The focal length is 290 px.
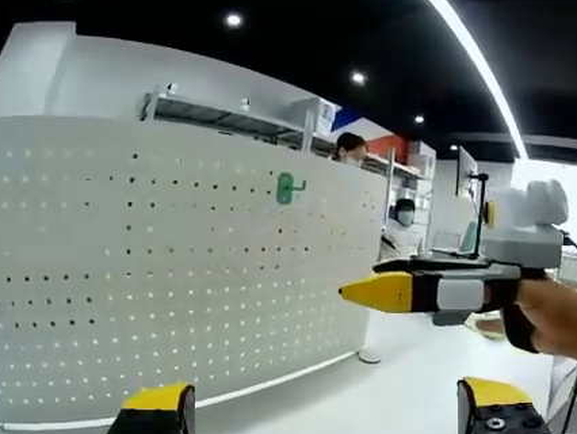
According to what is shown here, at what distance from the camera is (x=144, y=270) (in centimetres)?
29.3

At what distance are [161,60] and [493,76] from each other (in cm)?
326.4

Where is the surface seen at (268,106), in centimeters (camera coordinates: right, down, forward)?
(-25.2, -129.7, 319.4)

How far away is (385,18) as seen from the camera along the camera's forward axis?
215.5cm

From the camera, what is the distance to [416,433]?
0.287 m

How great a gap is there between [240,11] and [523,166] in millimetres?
5429

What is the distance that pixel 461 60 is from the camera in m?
2.473

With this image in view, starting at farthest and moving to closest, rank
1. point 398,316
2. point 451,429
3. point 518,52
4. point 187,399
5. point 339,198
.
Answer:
1. point 518,52
2. point 398,316
3. point 339,198
4. point 451,429
5. point 187,399

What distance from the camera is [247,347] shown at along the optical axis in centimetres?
38.4

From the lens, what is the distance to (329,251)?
1.537 feet

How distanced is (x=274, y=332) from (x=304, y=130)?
8.341 feet

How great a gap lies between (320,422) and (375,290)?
0.901 ft

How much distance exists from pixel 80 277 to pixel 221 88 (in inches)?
117.42

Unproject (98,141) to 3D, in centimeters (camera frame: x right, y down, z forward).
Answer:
(-20.3, -8.5, 24.9)

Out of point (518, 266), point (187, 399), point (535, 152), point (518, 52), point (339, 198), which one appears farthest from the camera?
point (535, 152)

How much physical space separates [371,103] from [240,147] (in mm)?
4296

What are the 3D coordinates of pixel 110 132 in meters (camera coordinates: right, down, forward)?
(-0.192, -0.095, 0.256)

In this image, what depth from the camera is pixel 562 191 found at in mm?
149

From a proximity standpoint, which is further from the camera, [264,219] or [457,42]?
[457,42]

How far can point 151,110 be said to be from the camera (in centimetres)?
181.7

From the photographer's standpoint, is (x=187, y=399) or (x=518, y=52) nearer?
(x=187, y=399)

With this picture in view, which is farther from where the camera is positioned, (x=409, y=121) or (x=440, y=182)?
(x=440, y=182)

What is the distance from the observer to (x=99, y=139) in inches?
9.83
